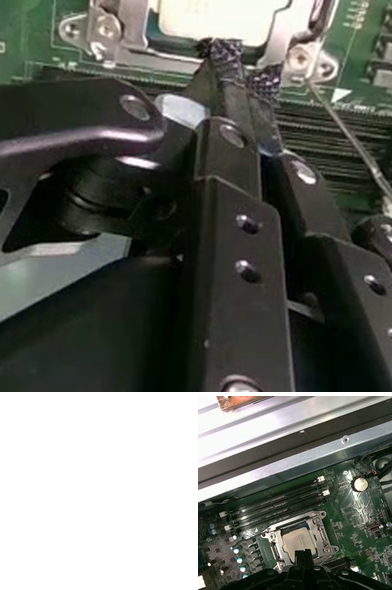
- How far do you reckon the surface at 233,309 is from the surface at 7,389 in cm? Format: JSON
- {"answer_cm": 2.6}
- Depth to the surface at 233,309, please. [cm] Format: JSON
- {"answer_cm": 7.6}
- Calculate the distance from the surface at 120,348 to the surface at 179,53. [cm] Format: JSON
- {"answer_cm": 16.9}
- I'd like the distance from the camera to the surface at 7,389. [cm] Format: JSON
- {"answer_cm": 6.3}
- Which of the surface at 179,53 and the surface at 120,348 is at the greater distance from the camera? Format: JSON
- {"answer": "surface at 179,53"}
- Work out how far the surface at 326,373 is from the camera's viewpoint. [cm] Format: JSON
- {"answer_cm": 8.4}
